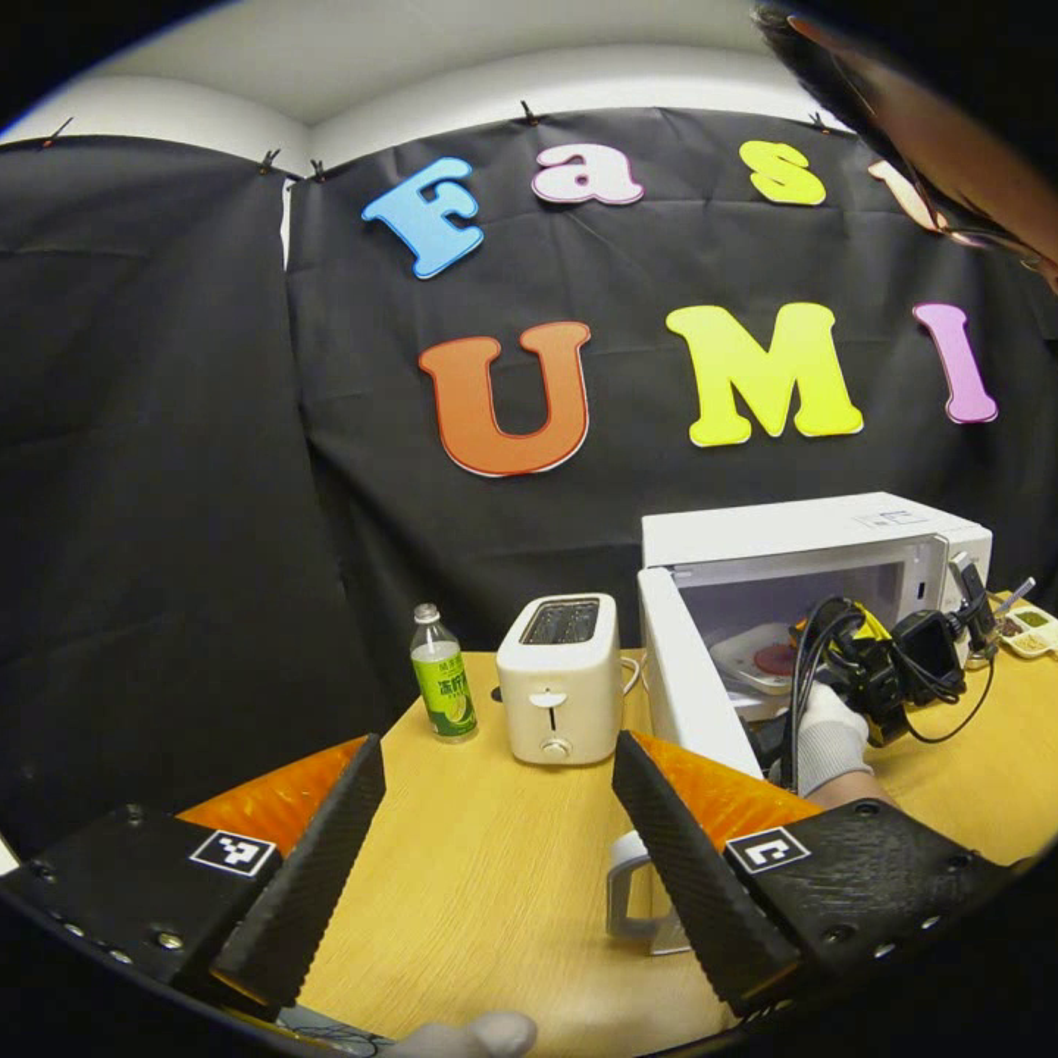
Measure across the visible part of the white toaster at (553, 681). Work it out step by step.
Real size: about 12.3 cm
Edges: (500, 686), (622, 676)
Apparent size = sqrt((622 - 500)^2 + (686 - 676)^2) = 122 px
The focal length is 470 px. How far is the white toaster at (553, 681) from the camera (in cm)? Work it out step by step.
Distance = focal length * real size / apparent size = 470 * 12.3 / 122 = 47.4 cm
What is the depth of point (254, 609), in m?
0.702
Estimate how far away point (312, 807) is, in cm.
9.1
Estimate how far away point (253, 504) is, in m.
0.704
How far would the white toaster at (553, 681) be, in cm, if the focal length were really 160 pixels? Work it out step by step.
Distance = focal length * real size / apparent size = 160 * 12.3 / 122 = 16.1 cm
